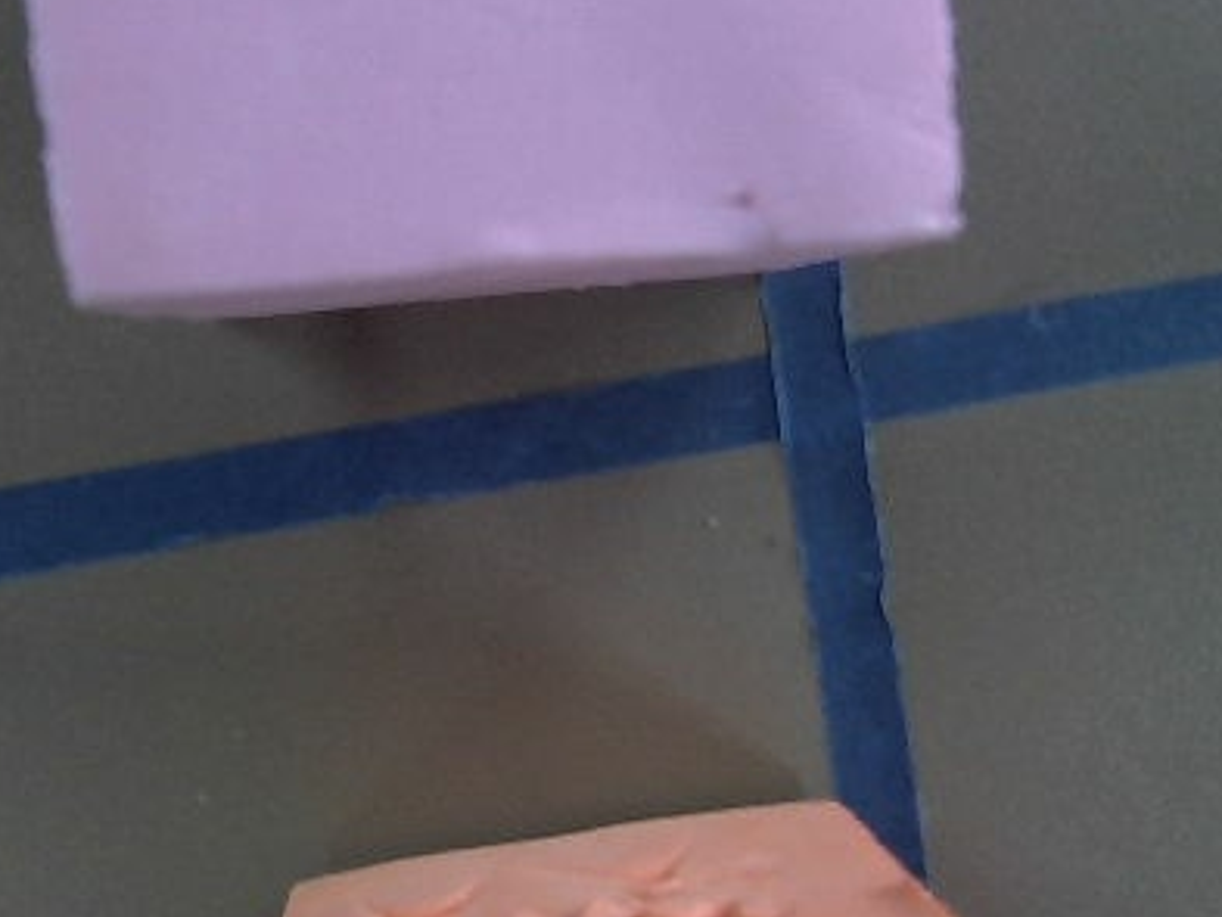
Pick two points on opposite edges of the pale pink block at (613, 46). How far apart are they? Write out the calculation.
Physical span ≈ 6.1 cm
Endpoints: (32, 46), (953, 46)
Apparent span = 953 − 32 = 921 px
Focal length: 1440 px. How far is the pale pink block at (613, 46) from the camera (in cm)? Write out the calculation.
Depth = focal length × physical span / apparent span = 1440 × 6.1 / 921 = 9.5 cm
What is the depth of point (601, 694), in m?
0.161
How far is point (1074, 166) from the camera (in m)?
0.159
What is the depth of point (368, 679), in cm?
15.9
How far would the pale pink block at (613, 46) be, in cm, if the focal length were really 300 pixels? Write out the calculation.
Depth = focal length × physical span / apparent span = 300 × 6.1 / 921 = 2.0 cm
